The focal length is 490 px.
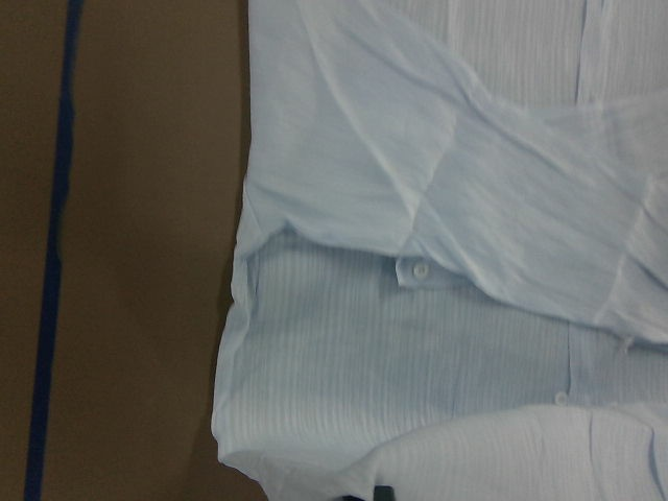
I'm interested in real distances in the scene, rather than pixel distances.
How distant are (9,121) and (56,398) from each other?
0.177 m

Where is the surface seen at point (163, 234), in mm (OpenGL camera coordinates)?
(-117, 13, -332)

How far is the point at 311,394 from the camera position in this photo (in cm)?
32.4

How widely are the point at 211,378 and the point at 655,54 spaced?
0.443 meters

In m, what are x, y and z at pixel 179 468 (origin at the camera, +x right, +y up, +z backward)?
(-0.105, -0.145, -0.328)

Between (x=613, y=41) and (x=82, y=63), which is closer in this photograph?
(x=82, y=63)

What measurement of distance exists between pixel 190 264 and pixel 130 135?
3.77 inches

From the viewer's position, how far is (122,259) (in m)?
0.325

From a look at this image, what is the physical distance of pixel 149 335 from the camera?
1.074ft

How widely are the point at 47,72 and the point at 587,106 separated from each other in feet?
1.295

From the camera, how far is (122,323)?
0.324 metres

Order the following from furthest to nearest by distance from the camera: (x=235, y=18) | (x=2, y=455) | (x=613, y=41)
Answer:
(x=613, y=41)
(x=235, y=18)
(x=2, y=455)

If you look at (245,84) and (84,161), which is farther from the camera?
(245,84)

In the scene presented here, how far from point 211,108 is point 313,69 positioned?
0.077m

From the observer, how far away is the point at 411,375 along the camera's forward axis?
1.097 feet

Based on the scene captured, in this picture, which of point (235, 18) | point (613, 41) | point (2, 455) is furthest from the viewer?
point (613, 41)

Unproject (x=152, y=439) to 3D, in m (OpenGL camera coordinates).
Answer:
(-0.122, -0.125, -0.326)

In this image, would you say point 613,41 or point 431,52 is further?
point 613,41

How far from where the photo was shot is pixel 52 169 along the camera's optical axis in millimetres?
309

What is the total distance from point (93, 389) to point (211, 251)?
118 millimetres

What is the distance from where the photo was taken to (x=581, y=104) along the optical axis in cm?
39.0

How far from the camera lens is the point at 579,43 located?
39.4 centimetres

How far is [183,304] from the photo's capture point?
33.2cm
